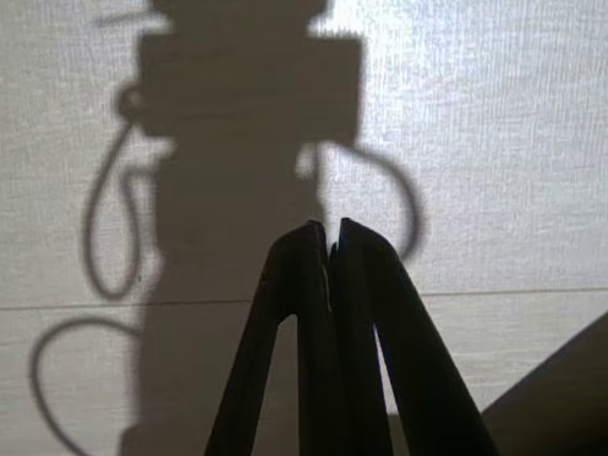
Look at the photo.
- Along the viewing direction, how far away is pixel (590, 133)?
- about 0.495 m
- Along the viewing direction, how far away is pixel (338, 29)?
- about 0.474 m
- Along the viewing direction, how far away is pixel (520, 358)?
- about 0.534 m
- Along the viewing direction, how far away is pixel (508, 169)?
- about 0.500 m
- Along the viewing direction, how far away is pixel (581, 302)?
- about 0.525 m
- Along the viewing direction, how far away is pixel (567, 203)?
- about 0.506 m
